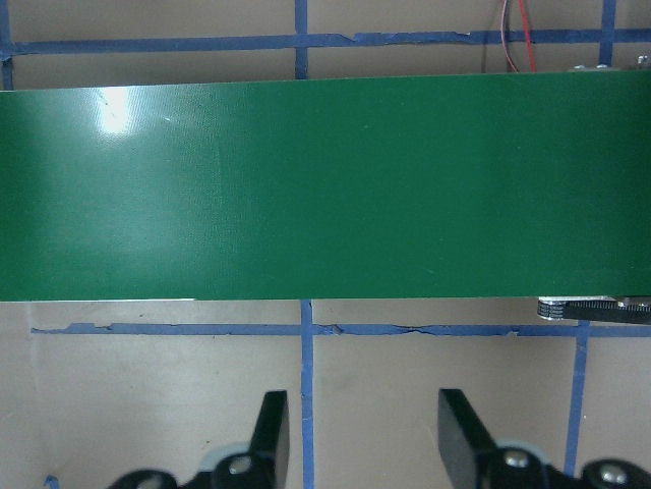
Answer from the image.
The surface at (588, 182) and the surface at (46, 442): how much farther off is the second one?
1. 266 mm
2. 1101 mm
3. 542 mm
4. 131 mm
4.
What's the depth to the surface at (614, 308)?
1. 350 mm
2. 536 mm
1.
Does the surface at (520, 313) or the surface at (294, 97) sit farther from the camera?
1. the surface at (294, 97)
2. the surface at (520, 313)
2.
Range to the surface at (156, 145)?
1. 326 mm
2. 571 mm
1.
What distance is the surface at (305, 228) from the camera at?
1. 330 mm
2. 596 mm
1.
